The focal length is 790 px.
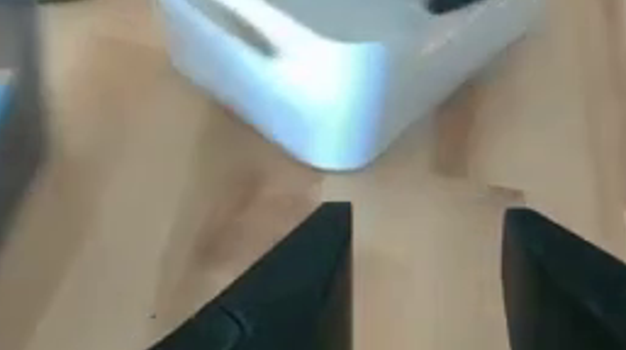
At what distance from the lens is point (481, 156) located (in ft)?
1.176

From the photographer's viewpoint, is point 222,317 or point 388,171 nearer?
point 222,317

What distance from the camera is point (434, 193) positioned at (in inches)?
13.52

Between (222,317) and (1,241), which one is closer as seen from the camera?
(222,317)

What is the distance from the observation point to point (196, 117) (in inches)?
14.46

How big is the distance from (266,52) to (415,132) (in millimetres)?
85

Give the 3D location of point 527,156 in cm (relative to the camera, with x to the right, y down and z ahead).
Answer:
(9.9, -0.9, 36.0)

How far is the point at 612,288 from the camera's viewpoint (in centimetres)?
7.9

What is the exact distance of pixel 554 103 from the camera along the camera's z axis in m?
0.382

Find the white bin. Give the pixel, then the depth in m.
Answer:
[330, 57], 0.296 m

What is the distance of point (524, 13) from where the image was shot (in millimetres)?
391

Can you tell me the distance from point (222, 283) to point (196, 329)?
9.50 inches

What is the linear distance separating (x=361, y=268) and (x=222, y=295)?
24.0 centimetres

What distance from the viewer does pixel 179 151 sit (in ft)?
1.159

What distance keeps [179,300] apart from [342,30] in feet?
0.547

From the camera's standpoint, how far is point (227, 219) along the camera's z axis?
0.330 m

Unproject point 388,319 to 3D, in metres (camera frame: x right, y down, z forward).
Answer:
(0.029, 0.054, 0.303)
